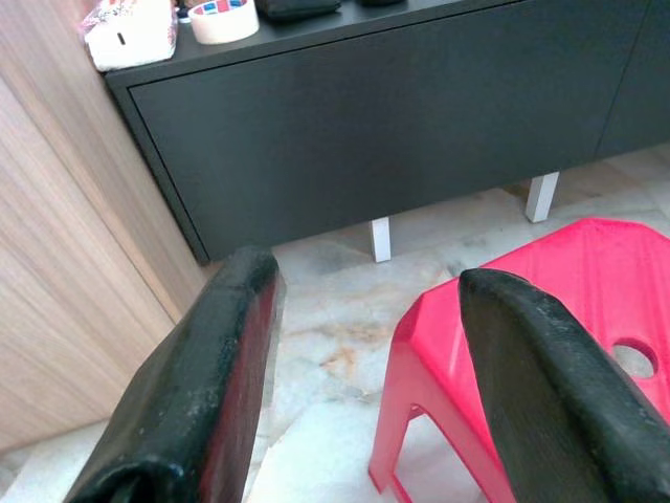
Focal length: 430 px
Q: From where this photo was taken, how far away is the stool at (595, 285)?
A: 13.9 inches.
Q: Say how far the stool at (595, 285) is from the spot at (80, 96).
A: 21.1 inches.
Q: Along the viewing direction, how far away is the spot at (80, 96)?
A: 17.8 inches.
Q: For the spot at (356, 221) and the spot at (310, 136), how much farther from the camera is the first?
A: 5.3 inches.
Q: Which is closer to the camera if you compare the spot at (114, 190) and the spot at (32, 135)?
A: The spot at (32, 135).
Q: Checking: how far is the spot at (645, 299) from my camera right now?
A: 13.3 inches.
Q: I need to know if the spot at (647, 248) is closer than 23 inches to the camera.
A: Yep.
